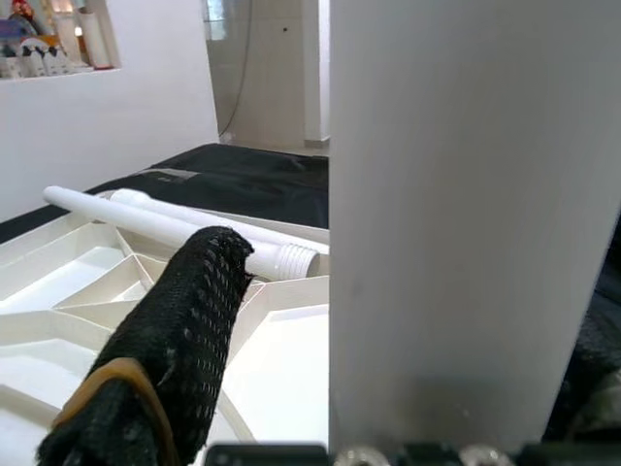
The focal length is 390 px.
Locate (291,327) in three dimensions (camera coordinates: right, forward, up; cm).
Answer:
(-1.8, 34.3, -8.7)

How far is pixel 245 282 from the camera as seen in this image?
0.095 metres

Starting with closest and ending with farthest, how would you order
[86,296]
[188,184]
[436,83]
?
[436,83], [86,296], [188,184]

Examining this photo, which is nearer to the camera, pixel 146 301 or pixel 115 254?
pixel 146 301

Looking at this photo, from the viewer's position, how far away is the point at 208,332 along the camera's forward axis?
0.232ft

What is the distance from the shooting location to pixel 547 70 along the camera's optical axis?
0.160ft

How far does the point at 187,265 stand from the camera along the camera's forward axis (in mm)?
78

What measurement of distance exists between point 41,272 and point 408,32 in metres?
0.469

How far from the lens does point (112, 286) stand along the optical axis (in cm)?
38.2

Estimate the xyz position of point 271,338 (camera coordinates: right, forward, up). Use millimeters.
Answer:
(-34, 332, -94)

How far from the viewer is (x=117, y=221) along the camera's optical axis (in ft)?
1.461

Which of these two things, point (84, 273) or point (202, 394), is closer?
point (202, 394)

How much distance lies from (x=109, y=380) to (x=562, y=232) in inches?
2.84

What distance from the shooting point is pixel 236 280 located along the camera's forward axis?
0.293 ft

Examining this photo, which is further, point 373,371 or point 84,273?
point 84,273

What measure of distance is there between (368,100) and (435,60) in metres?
0.011

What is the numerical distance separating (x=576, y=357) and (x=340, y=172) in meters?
0.048

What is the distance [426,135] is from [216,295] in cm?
4.9

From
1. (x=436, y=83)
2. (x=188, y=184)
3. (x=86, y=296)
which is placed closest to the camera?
(x=436, y=83)

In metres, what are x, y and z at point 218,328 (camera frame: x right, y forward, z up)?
(-0.018, 0.075, -0.019)

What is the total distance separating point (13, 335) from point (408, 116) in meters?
0.379

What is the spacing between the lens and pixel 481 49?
0.050 metres

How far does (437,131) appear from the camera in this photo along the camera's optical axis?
0.181 ft
